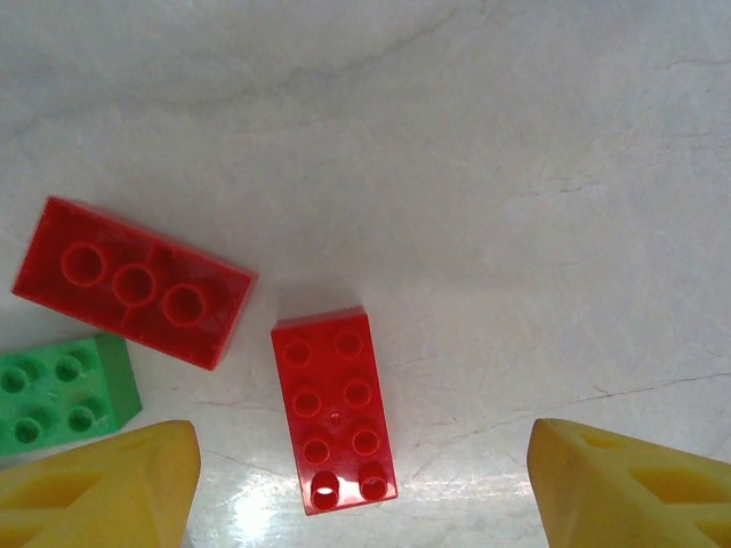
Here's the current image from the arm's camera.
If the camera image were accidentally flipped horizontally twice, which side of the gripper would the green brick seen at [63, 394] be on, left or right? Left.
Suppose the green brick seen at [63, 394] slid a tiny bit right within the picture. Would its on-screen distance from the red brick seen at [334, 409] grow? No.
